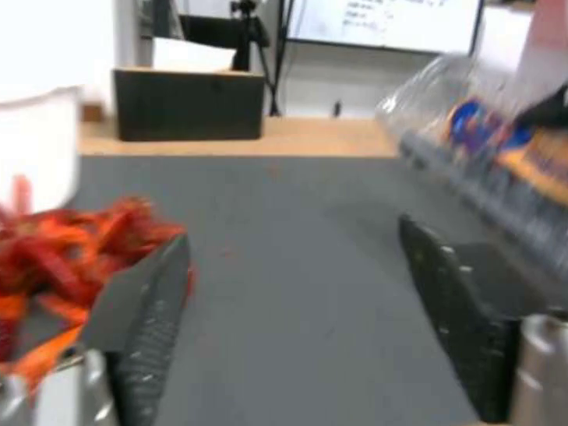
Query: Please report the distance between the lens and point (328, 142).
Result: 64.7 cm or so.
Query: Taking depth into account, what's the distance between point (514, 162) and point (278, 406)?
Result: I'd say 23.1 cm.
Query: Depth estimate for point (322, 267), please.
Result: 31.3 cm.
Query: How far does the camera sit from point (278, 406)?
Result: I'd estimate 19.7 cm.
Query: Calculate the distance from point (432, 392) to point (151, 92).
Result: Approximately 46.8 cm.
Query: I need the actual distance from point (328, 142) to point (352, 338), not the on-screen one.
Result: They're about 42.8 cm apart.
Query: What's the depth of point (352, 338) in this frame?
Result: Close to 24.7 cm.
